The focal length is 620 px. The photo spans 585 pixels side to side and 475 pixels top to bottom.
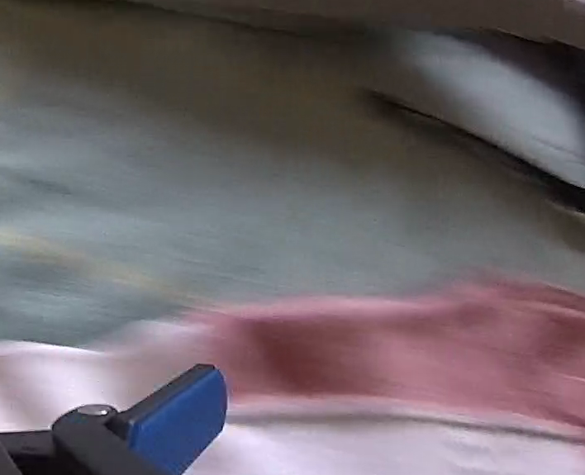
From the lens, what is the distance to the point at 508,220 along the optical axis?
33.2 centimetres

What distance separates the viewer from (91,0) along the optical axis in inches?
12.43

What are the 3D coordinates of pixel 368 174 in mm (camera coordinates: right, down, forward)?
(38, -32, 311)

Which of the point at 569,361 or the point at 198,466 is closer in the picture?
the point at 198,466

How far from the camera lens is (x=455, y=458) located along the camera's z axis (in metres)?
0.211

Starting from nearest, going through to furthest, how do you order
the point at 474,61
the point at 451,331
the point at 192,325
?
the point at 192,325
the point at 451,331
the point at 474,61

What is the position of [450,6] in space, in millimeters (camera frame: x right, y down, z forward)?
(99, -152, 374)

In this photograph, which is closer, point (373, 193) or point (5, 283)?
point (5, 283)

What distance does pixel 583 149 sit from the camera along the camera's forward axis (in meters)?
0.429

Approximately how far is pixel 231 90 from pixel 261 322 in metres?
0.148

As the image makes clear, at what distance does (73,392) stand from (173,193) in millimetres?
103

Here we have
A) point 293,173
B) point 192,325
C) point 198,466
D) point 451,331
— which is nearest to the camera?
point 198,466

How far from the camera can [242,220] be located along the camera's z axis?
0.852ft

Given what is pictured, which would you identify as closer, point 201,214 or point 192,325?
point 192,325

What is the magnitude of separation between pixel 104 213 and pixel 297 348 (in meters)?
0.091

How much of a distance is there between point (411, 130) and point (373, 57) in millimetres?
64

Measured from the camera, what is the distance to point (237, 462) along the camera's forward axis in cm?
18.0

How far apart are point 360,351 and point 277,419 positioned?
47 mm

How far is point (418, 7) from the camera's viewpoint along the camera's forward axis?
14.56 inches

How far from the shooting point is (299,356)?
0.213 meters

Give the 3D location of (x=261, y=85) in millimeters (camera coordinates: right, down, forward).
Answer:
(-18, -81, 324)

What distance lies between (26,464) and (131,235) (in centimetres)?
15.1

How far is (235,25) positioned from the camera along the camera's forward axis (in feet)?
1.155
